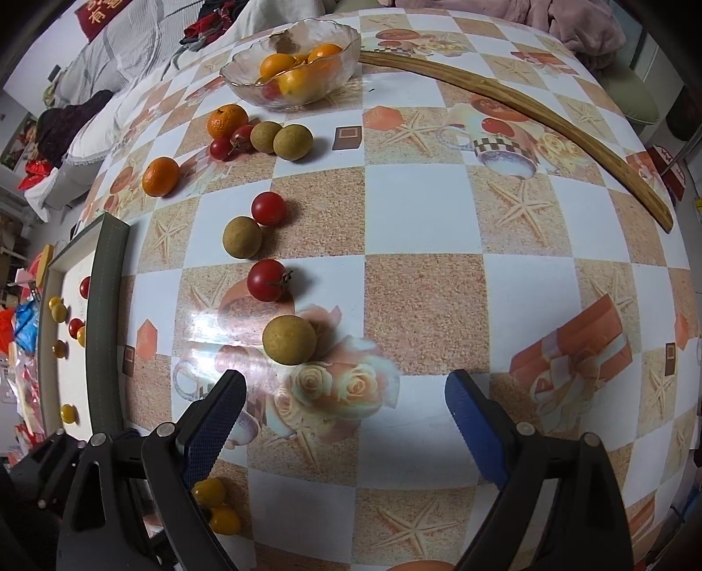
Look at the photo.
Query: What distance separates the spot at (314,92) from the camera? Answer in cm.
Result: 16.5cm
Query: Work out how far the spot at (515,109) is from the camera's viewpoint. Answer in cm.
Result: 14.7cm
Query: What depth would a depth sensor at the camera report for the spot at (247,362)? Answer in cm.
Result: 14.6cm
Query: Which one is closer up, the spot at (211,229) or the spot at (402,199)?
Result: the spot at (402,199)
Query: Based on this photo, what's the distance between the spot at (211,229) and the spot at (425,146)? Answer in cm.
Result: 16.2cm
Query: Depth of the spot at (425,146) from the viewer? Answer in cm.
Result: 15.6cm
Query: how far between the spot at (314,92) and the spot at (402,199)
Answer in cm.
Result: 11.9cm
